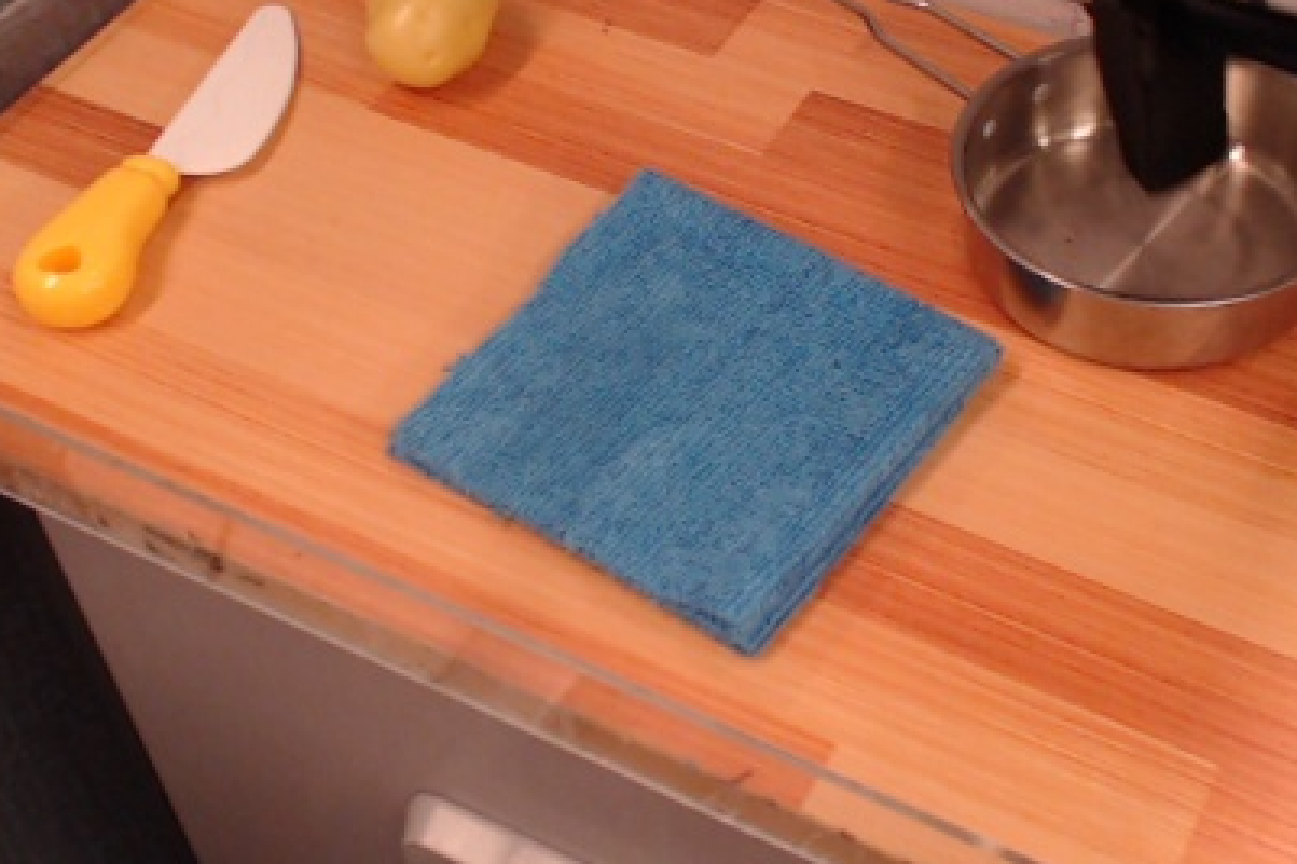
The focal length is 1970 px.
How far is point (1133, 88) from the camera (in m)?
0.446
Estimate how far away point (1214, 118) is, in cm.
46.8
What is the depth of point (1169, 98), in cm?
45.4
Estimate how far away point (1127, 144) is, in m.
0.459
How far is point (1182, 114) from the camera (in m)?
0.460
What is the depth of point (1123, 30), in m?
0.439
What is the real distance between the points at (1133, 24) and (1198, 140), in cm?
4.3
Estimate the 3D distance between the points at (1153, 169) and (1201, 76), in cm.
2.5
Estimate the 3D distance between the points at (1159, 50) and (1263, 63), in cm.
3.0
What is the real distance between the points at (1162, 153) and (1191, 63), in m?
0.022
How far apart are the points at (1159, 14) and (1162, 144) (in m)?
0.033
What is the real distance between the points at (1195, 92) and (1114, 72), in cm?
2.4
